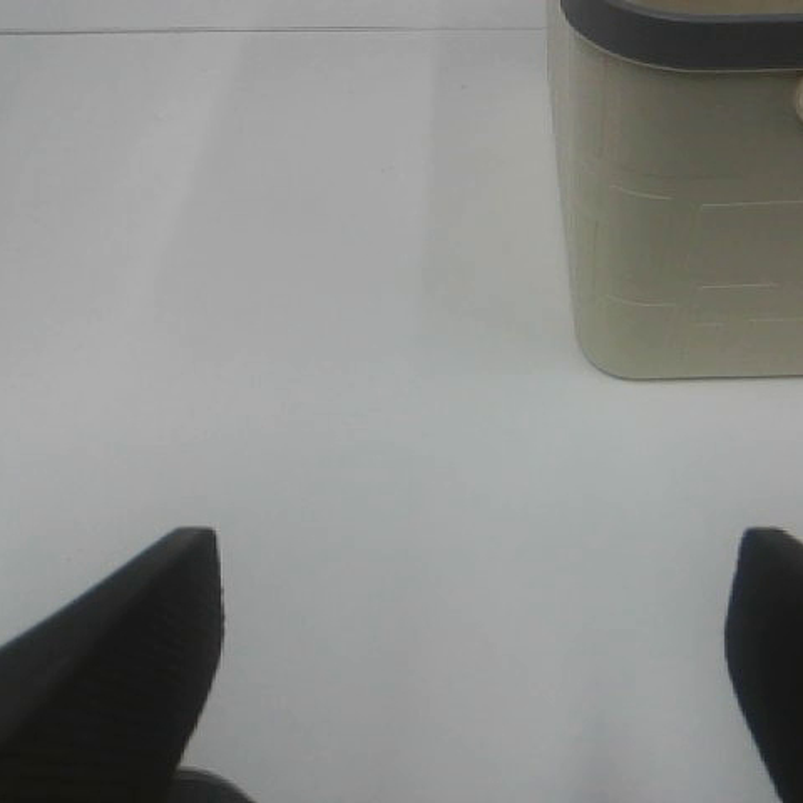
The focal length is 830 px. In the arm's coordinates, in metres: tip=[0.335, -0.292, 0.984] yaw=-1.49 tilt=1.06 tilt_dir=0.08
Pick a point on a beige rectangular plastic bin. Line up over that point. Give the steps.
Beige rectangular plastic bin: pixel (775, 251)
Going straight down, the gripper lands: below the picture
Gap right in the picture ≈ 0.122 m
Gap up in the picture ≈ 0.195 m
Picture right, in the arm's axes = (cos(yaw), sin(yaw)) = (cos(-1.49), sin(-1.49)) = (0.081, -0.997)
Picture up, in the arm's axes = (-sin(yaw), cos(yaw)) = (0.997, 0.081)
Move = gap right · picture right + gap up · picture up = 0.122 · (0.081, -0.997) + 0.195 · (0.997, 0.081) = (0.204, -0.106) m
Target = tip + move = (0.335, -0.292) + (0.204, -0.106) = (0.539, -0.398) m
Distance to move = √(0.204² + (-0.106)²) = 0.230 m
Lined up before the move (within 0.02 m)? 0.230 ≥ 0.02, so no
